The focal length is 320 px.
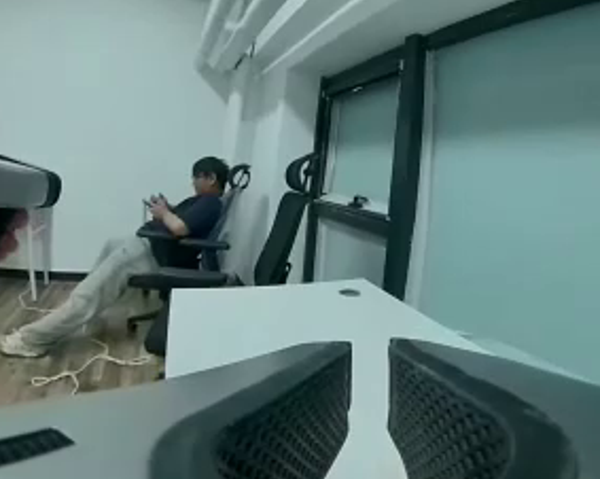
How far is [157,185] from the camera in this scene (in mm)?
2803

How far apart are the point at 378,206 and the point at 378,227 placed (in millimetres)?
141

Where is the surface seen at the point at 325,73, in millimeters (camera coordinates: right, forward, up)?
(138, 1942, 1099)

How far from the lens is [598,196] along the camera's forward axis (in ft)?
2.159

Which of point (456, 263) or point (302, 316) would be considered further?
point (456, 263)

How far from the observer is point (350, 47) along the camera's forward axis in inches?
57.80

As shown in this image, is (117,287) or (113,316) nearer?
(117,287)

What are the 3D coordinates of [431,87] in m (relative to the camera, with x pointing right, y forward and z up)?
(0.574, 1.236, 0.675)

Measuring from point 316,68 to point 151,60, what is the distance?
1.638m

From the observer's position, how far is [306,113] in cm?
206.3

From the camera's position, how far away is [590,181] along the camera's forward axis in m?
0.676

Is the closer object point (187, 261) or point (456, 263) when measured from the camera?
point (456, 263)

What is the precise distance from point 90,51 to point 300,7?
2032mm

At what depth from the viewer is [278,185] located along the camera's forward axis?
2.142 meters

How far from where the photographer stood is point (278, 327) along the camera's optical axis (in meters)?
0.745

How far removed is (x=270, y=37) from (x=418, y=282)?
6.070 ft

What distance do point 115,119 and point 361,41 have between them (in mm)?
2232

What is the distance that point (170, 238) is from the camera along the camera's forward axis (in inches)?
71.19

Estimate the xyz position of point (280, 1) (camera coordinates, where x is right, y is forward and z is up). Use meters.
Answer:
(-0.149, 1.379, 1.200)

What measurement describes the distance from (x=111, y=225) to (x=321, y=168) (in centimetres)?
192.9

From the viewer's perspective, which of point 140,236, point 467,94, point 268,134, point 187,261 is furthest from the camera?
point 268,134

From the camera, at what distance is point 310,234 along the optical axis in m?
2.299

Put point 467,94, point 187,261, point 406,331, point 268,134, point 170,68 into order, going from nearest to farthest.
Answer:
point 406,331
point 467,94
point 187,261
point 268,134
point 170,68
